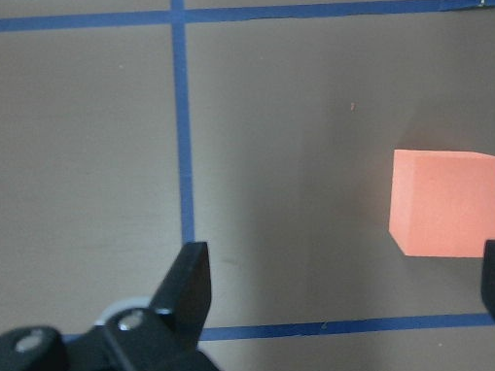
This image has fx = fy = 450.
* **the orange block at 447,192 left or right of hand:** Right
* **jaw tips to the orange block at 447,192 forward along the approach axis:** 0.129 m
